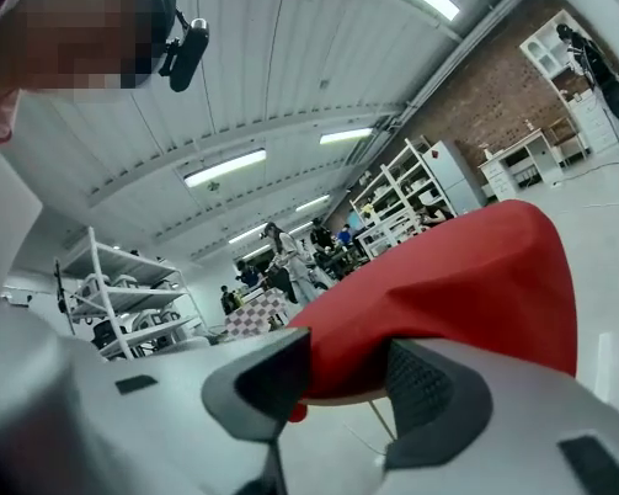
1. Give me the depth of pixel (452, 147). Use m.
The distance from the camera to pixel (452, 147) comes out to 2.54 m.
2. Give me the depth of pixel (447, 133). Use m.
The distance from the camera to pixel (447, 133) comes out to 2.68 m.
3. Give me the depth of pixel (325, 159). Use m.
The distance from the camera to pixel (325, 159) comes out to 4.37 m.
4. Give me the depth of pixel (243, 140). Use m.
The distance from the camera to pixel (243, 140) comes out to 2.36 m.
5. Give me the depth of pixel (374, 118). Use m.
The distance from the camera to pixel (374, 118) comes out to 3.37 m.
6. Give me the depth of pixel (201, 134). Use m.
The distance from the camera to pixel (201, 134) comes out to 2.11 m.
7. Let me know the depth of pixel (485, 106). Use m.
As far as I can tell, pixel (485, 106) is 1.79 m from the camera.
